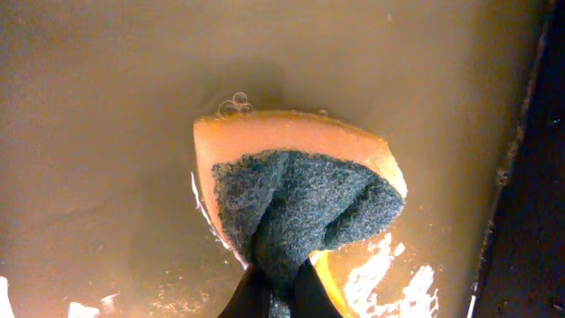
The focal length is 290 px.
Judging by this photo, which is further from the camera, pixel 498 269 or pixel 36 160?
pixel 498 269

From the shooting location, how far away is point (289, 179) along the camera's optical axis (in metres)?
0.079

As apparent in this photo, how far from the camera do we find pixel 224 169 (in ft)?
0.254

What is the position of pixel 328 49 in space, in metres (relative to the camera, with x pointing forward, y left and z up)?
(0.085, -0.013, 0.033)

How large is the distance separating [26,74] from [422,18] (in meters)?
0.112

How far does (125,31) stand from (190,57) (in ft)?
0.057

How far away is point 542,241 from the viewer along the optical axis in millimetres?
88

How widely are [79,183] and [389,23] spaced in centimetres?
10.3

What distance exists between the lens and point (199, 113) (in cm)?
8.3

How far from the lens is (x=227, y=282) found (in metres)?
0.097

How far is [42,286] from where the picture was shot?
8.8 cm

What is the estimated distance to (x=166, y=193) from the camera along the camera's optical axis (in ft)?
0.286

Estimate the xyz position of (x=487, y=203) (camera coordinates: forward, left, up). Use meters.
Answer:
(0.103, -0.074, -0.016)

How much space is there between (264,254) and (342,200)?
0.027m

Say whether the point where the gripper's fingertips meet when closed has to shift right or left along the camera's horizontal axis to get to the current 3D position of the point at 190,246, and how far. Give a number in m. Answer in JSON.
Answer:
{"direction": "left", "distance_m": 0.029}

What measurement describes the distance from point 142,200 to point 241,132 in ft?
0.125

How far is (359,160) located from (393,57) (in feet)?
0.112

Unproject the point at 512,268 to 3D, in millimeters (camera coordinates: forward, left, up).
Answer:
(97, -78, -37)

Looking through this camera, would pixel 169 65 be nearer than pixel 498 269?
Yes

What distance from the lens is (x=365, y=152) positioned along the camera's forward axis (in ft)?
0.278

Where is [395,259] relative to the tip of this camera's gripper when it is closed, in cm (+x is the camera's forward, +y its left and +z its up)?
(0.9, -4.2, -0.3)

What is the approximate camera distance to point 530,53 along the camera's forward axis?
0.092 m

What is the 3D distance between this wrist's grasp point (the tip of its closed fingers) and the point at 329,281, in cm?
2.0
